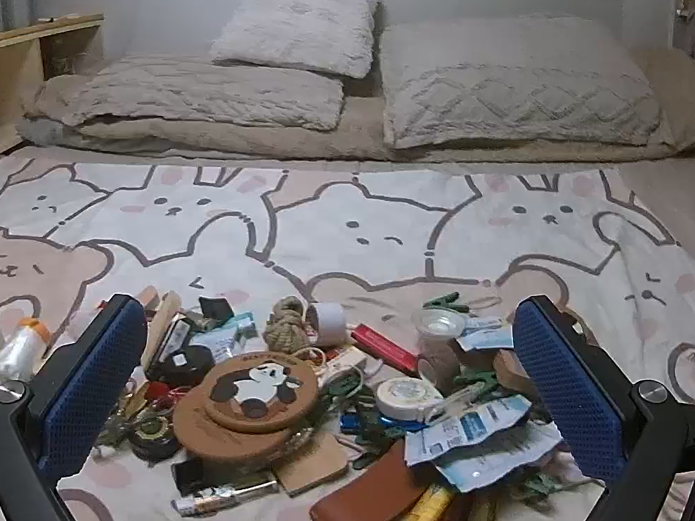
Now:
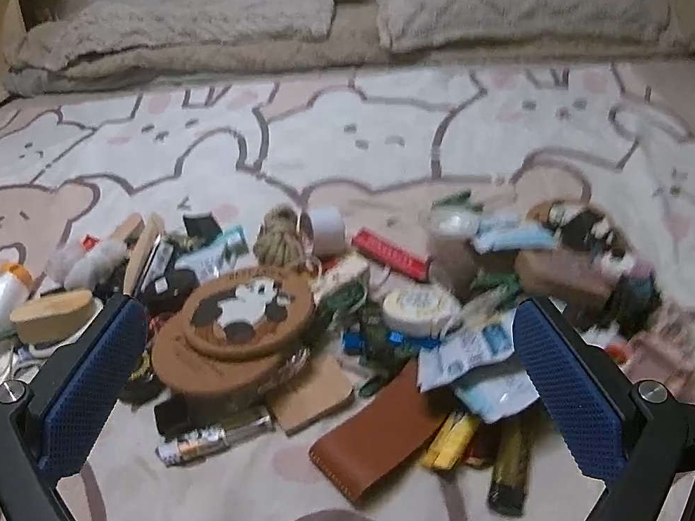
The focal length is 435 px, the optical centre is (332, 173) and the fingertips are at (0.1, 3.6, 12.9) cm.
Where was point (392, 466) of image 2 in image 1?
out of view
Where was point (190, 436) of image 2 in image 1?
[205, 492]
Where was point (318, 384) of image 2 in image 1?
[318, 456]
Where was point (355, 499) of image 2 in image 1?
out of view
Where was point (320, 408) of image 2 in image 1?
[319, 476]
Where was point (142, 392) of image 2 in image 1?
[159, 451]
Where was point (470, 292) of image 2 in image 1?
[452, 386]
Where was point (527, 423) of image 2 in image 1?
[494, 495]
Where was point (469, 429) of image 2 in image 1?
[445, 498]
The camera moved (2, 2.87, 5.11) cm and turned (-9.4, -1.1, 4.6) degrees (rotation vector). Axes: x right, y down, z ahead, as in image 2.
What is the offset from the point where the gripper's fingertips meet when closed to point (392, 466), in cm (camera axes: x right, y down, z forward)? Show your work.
Same point in image 1: out of view, so can't triangulate
Depth by eye ≈ 19.9 cm
Right of the camera ≈ 3.3 cm
Down from the camera ≈ 16.2 cm
Offset = (right, down, depth) - fingertips = (3.3, 16.2, 19.9) - (0.1, 3.6, 12.9) = (3.2, 12.6, 7.0) cm
Is that point where the fingertips would close? no
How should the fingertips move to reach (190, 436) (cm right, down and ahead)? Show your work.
Same point in image 1: (205, 492)
Lens distortion: large, but it has little effect on this depth
With the camera's turn undone = (205, 492) rotated by (9.4, 1.1, -4.6) degrees = (247, 400)
Parallax in x = 247 - 190 = 57 px
Pixels from centre = 247 - 332 = -85 px
Depth = (focal length × move right - pixels from centre × move ahead) / parallax = (435 × 2 - (-85) × 5.11) / 57 = (870 - (-434.35)) / 57 = 1304.35 / 57 = 22.9 cm
Right of the camera ≈ -8.9 cm
Down from the camera ≈ 16.7 cm
Offset = (right, down, depth) - fingertips = (-8.9, 16.7, 22.9) - (0.1, 3.6, 12.9) = (-9.0, 13.1, 10.0) cm
Is that point where the fingertips would close? no
